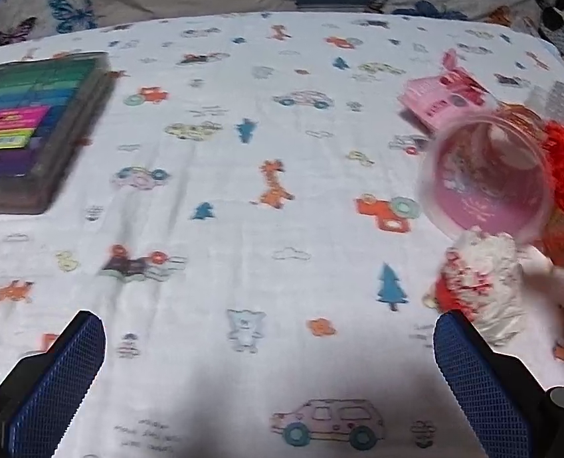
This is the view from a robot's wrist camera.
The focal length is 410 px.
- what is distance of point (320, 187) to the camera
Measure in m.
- Its depth is about 0.295 metres.
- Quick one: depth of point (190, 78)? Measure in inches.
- I'd say 15.9 inches.
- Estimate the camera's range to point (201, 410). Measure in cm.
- 18.9 centimetres from the camera.
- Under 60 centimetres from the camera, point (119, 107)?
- Yes
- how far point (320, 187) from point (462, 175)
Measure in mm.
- Roughly 109 millimetres in a straight line.
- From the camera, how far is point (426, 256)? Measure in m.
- Close to 0.253 metres.
